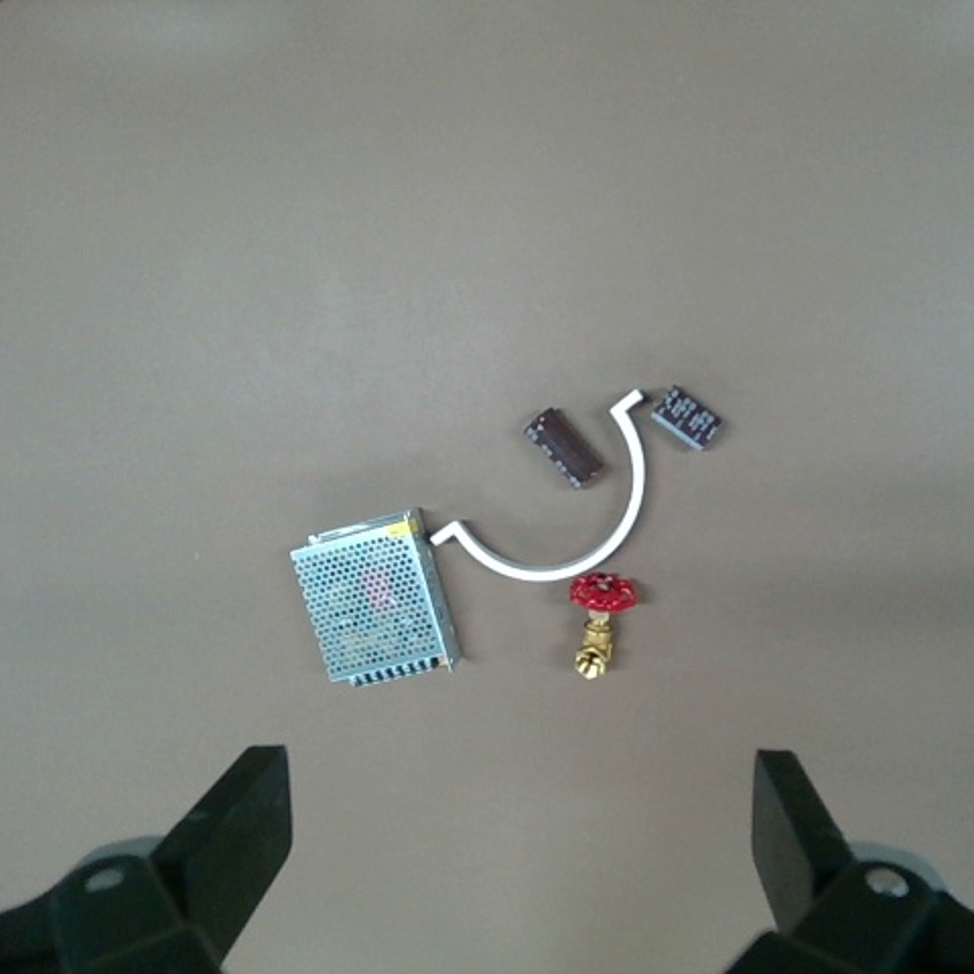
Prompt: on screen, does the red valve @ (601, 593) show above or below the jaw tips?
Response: The red valve @ (601, 593) appears above the jaw tips in the image.

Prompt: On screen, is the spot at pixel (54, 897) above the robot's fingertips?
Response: No.

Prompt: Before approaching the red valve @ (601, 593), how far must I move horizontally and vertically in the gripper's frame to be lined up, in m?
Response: The gripper should go 0.033 m to the right and 0.049 m down.

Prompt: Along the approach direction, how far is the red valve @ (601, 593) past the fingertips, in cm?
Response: 42.8 cm in the pointing direction.

